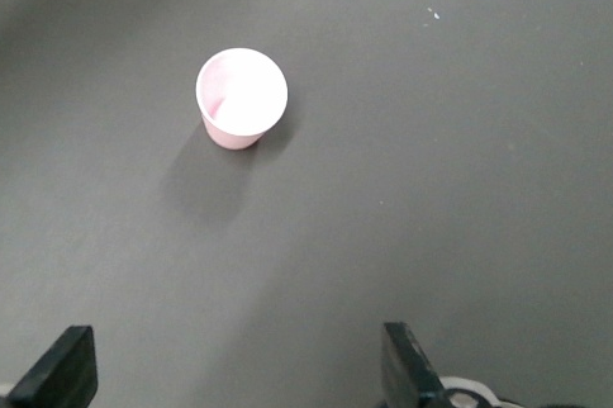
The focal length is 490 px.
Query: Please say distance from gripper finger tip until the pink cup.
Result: 32.2 cm.
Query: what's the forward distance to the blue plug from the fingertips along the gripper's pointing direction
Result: This image doesn't seem to have a blue plug in it.
